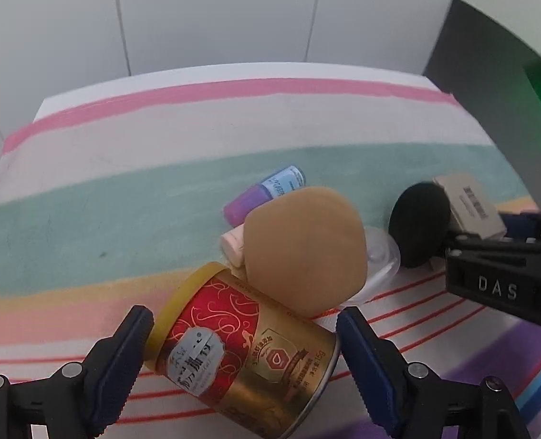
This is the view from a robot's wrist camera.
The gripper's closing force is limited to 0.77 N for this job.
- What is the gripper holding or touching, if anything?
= Its dark fingers are on either side of a shiny red and gold item and appear to be touching it.
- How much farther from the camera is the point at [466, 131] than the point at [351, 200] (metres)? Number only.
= 0.098
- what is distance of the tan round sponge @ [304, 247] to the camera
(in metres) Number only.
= 0.137
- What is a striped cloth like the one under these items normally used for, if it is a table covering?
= Covering and protecting a table
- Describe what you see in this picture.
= A small group of objects sits on a surface with coloured stripes, including a rounded tan item, a purple tube-like item and a clear rounded piece. In front of them, a shiny red and gold cylinder-like item lies between dark gripper fingers. More dark mechanical parts and a black rounded item are at the right.
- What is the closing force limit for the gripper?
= 0.77 N
